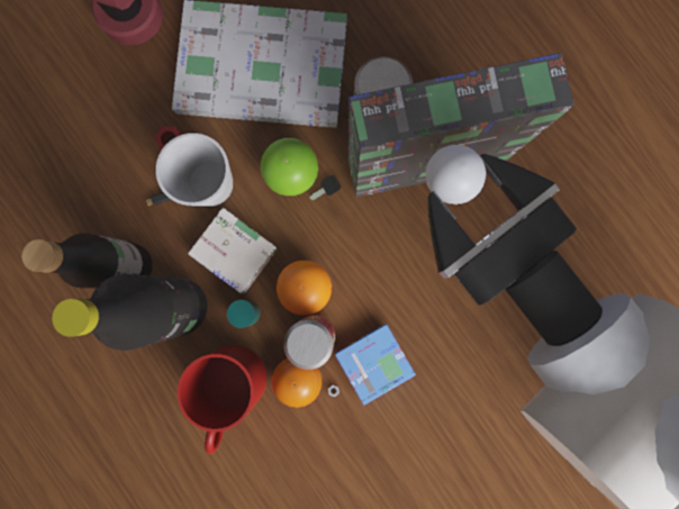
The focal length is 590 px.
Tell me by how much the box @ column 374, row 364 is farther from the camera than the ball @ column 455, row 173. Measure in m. 0.333 m more distance.
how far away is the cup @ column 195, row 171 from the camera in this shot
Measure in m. About 0.778 m.
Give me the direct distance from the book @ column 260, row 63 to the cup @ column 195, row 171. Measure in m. Estimated: 0.166 m.
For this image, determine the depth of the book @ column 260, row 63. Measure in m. It's 0.770 m away.
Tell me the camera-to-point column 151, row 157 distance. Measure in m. Estimated at 0.784 m.
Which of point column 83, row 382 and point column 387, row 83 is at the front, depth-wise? Point column 387, row 83 is closer to the camera.
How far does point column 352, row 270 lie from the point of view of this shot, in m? It's 0.772 m away.
